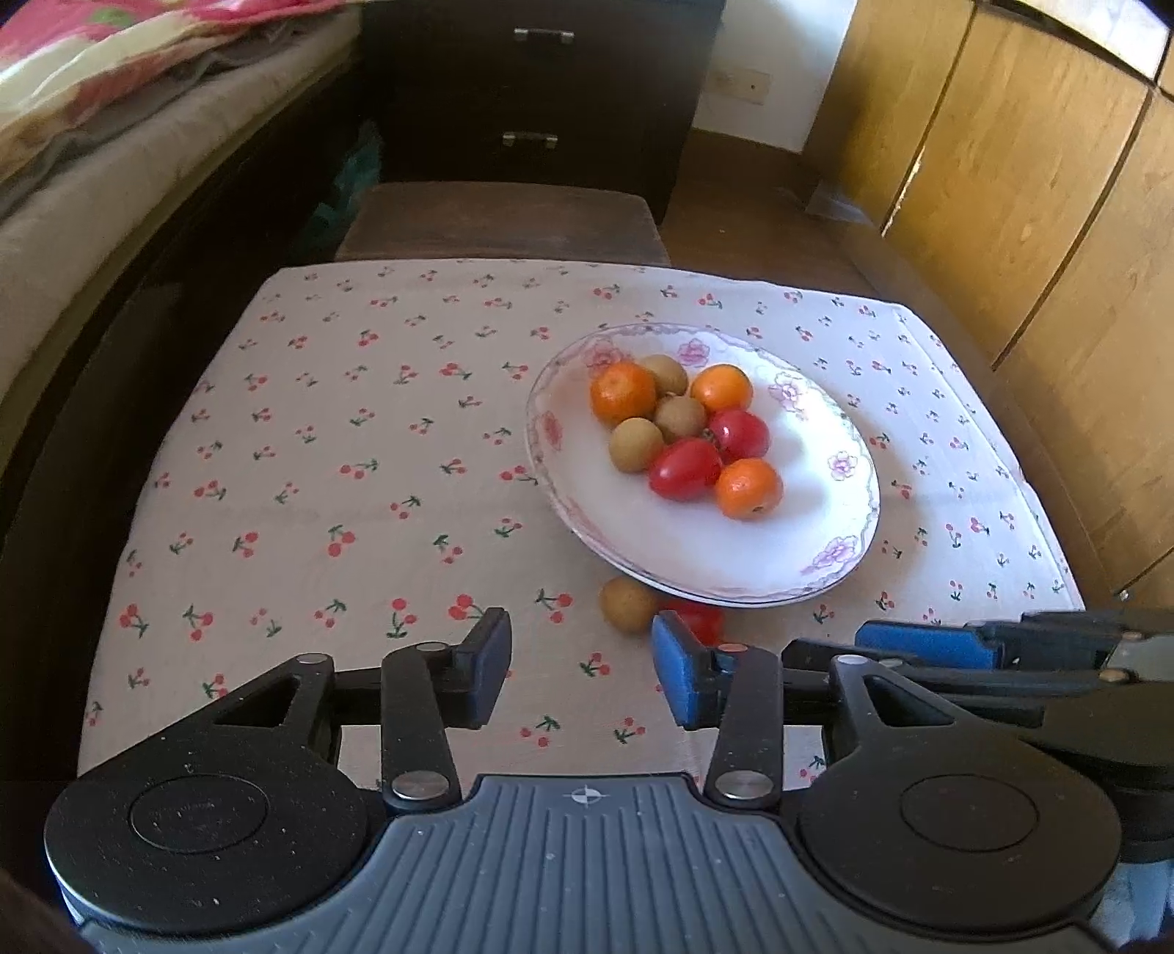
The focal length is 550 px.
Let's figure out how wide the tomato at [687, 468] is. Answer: 3.6 cm
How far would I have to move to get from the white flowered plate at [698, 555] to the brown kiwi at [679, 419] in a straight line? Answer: 7.1 cm
